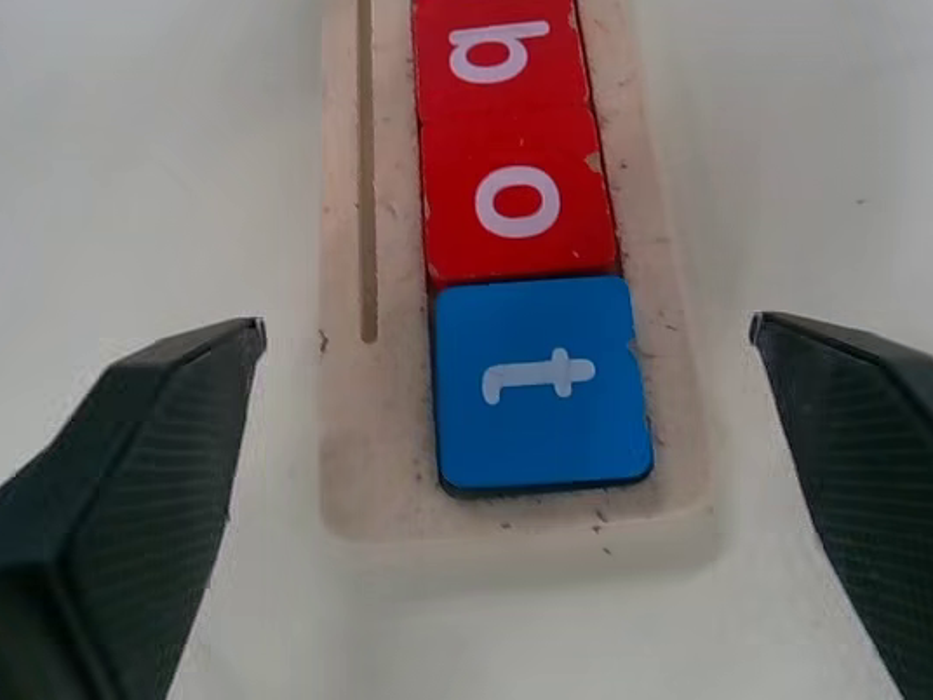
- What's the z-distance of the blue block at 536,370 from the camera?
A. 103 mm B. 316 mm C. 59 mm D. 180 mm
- A
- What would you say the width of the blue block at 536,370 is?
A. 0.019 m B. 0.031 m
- B
